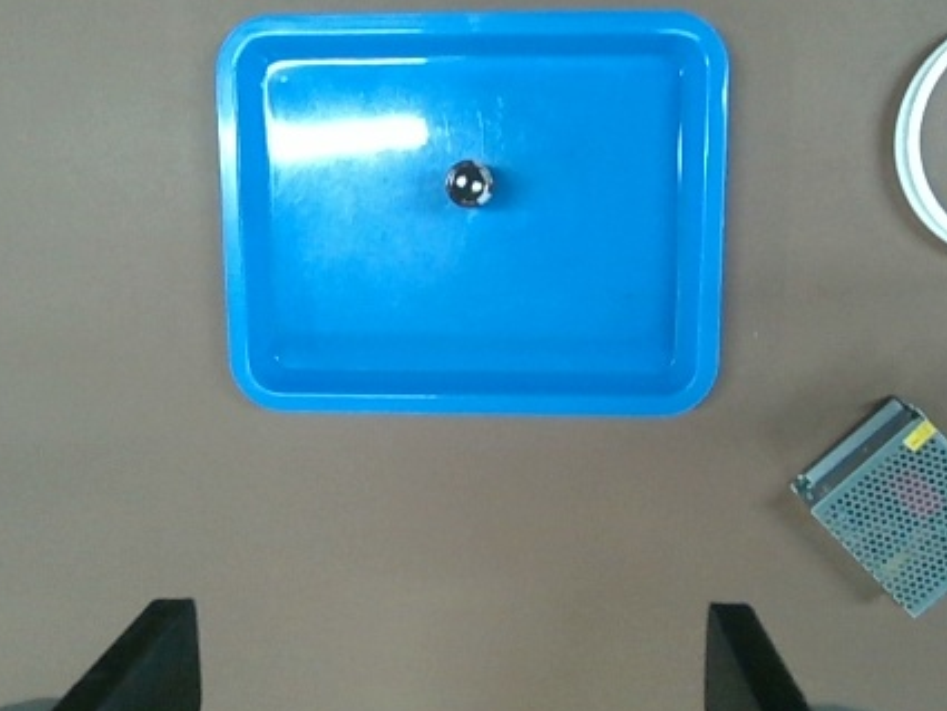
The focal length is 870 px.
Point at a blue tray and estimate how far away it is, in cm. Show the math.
Location: (567, 297)
Edges: (223, 212), (723, 212)
Span in the image = 723 - 223 = 500 px
True span ~ 33.5 cm
Distance from the camera = focal length * true span / span in the image = 870 * 33.5 / 500 = 58.3 cm
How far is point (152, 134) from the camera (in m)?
0.602
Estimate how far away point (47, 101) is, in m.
0.601
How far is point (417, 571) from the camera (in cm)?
64.3
